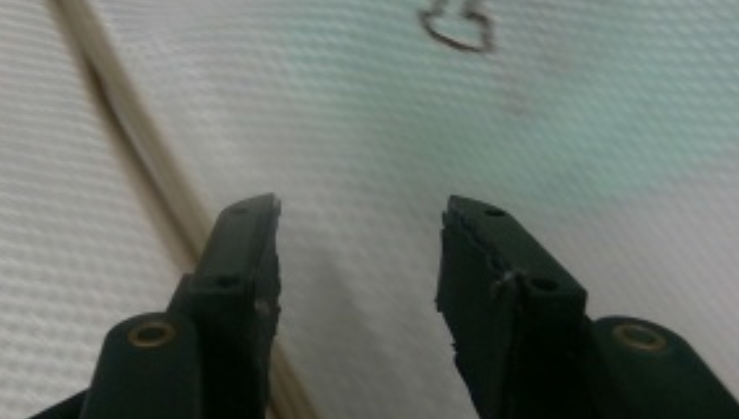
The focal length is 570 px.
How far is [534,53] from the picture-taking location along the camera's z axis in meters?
0.159

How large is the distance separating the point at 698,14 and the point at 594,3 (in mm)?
29

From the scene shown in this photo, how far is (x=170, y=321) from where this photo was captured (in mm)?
70

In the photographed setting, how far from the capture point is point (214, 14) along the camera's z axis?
6.75 inches

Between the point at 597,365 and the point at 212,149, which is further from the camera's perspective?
the point at 212,149

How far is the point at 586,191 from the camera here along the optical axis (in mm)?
158

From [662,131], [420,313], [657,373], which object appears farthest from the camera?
[662,131]

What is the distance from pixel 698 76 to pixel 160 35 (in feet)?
0.505

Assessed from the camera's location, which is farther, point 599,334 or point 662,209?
point 662,209

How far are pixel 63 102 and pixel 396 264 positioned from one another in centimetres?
10.7

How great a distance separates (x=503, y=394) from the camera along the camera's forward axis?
0.259 ft

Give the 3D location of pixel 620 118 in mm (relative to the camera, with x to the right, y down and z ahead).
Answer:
(67, -25, 162)

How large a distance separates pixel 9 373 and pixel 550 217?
0.143 metres

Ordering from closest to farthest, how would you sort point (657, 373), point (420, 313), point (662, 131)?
point (657, 373), point (420, 313), point (662, 131)

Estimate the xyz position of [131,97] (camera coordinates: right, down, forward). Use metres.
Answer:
(-0.070, -0.033, 0.159)

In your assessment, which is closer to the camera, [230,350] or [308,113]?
[230,350]

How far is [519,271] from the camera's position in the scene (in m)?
0.079

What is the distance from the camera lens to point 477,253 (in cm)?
9.1

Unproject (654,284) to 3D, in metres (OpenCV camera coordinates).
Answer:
(0.071, 0.019, 0.152)

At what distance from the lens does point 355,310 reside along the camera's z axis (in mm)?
141

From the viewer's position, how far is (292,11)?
167mm

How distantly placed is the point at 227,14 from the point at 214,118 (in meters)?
0.037

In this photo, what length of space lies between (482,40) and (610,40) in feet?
0.116
